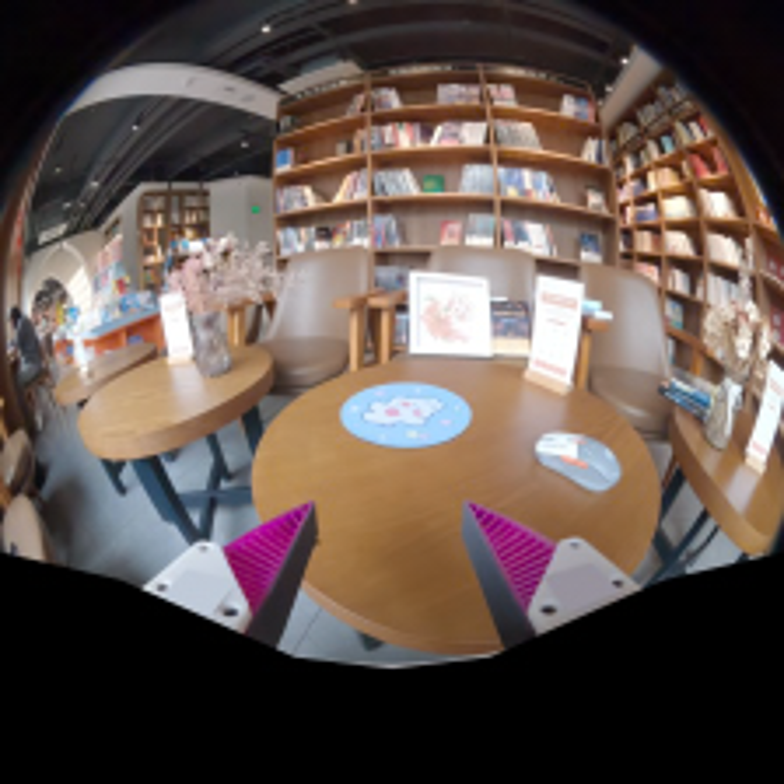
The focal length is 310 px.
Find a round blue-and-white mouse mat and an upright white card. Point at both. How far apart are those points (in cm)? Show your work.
Round blue-and-white mouse mat: at (407, 414), depth ≈ 47.4 cm
Upright white card: at (176, 327), depth ≈ 71.9 cm
Difference across the image ≈ 69.1 cm
Depth difference = 71.9 - 47.4 = 24.5 cm
Total distance = sqrt(difference across the image^2 + depth difference^2) = sqrt(69.1^2 + 24.5^2) = 73.3 cm
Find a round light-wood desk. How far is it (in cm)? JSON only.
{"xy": [393, 502], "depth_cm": 30.8}
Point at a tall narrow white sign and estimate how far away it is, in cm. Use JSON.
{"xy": [554, 330], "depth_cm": 53.1}
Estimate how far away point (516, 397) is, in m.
0.52
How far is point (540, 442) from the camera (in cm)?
36.2
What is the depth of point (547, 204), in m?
1.52
